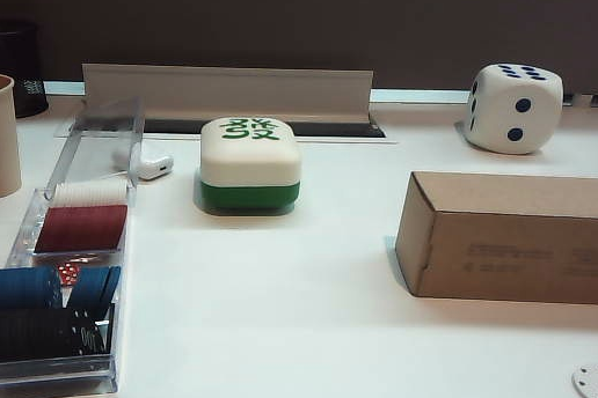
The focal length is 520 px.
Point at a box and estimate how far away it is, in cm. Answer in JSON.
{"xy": [489, 237], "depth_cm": 34.7}
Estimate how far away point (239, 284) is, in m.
0.373
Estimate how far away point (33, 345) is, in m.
0.269
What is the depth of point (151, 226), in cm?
43.6
